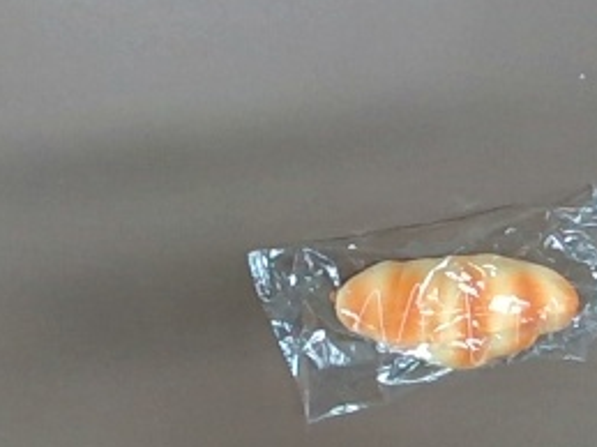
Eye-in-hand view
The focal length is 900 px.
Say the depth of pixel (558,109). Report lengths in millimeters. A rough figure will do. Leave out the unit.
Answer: 511
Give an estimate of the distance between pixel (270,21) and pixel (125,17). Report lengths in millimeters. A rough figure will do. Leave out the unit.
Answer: 80
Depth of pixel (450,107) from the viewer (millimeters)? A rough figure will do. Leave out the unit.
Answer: 506
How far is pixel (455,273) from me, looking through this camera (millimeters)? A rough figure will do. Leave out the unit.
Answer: 499
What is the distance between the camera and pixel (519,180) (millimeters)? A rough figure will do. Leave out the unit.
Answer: 518
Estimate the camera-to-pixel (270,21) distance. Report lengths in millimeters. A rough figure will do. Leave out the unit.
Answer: 487
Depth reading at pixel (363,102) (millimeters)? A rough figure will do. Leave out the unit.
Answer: 501
